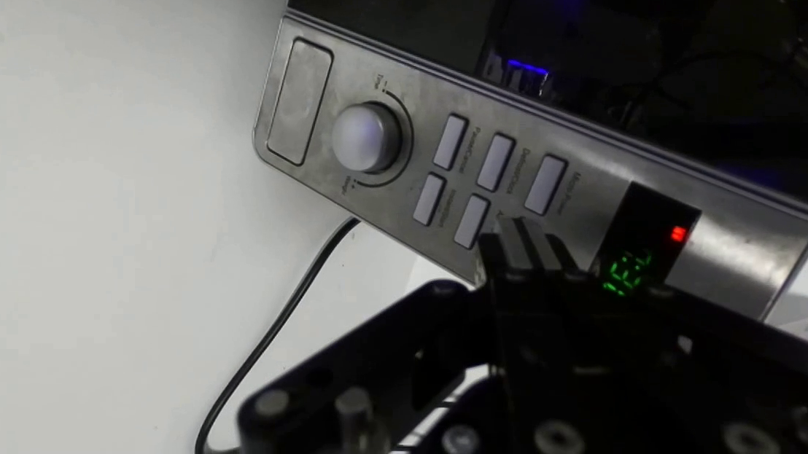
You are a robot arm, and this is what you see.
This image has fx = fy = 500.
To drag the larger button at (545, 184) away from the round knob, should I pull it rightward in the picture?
Yes.

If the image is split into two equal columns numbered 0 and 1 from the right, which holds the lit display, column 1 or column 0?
Column 0.

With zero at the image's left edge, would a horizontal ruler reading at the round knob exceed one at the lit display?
No.

